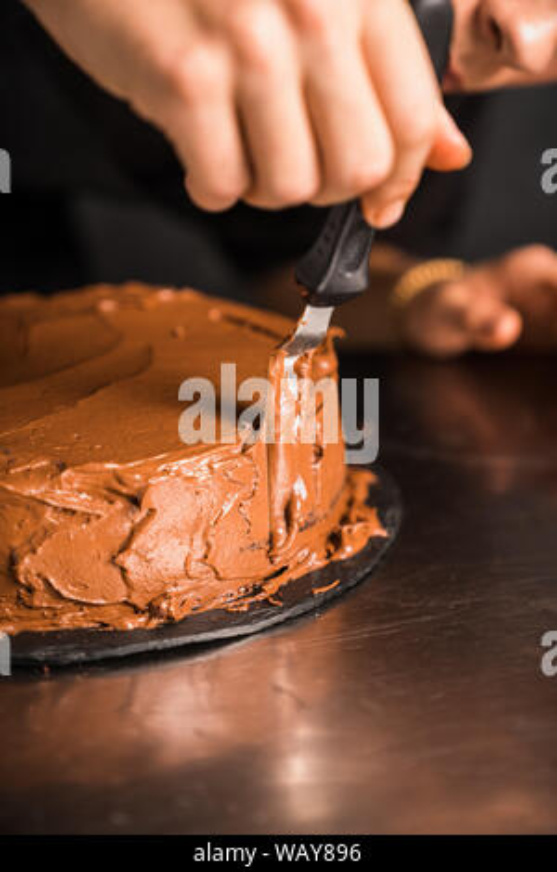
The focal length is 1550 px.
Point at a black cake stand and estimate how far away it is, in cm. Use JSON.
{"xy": [220, 618], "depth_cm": 48.9}
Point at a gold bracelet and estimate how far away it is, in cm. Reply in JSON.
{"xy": [426, 279], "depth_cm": 80.8}
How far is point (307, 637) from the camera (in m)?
0.491
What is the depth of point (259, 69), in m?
0.388
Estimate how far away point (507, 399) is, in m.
0.703
